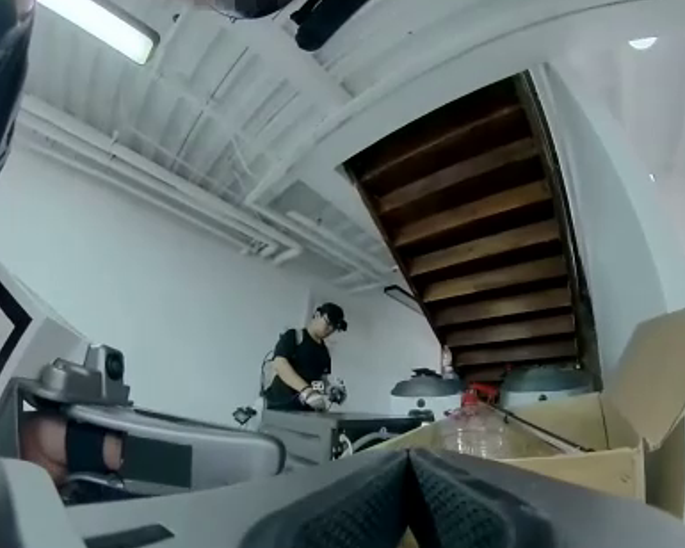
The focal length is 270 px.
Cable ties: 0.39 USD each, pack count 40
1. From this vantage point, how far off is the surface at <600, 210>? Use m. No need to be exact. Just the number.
0.8
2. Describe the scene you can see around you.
I'm looking across a white-walled indoor space with exposed pipes and beams on the ceiling and the underside of a wooden staircase above. A person in a black cap, black shirt and gloves stands in the background, looking down at something in their hands. Grey equipment is in the foreground, and an open cardboard box is on the right.
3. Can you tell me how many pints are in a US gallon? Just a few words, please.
Eight pints
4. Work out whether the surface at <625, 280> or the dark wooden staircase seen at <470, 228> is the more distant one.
dark wooden staircase seen at <470, 228>
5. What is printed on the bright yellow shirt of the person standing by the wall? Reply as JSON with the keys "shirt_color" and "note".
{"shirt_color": "black", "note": "The person's shirt is black, not bright yellow."}
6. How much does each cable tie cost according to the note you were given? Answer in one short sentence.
Each cable tie costs 0.39 USD.
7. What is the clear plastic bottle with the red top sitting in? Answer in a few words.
An open cardboard box
